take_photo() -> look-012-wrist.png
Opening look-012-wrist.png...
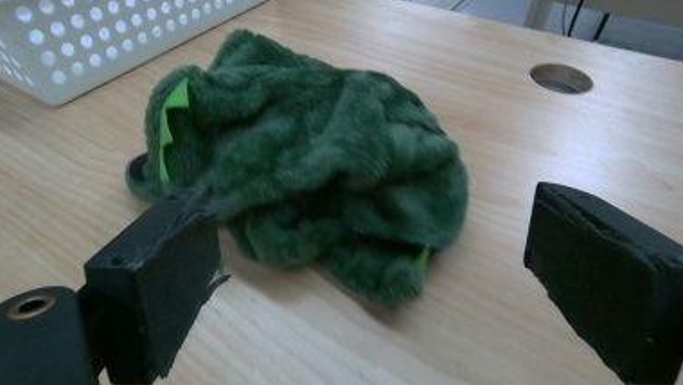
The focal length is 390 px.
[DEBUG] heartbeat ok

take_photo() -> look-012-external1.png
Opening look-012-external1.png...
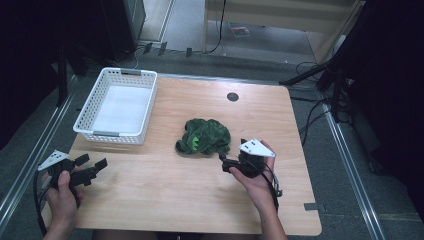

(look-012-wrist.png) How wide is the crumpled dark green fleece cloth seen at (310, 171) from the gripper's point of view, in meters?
0.106
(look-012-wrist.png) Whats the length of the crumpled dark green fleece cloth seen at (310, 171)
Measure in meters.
0.166
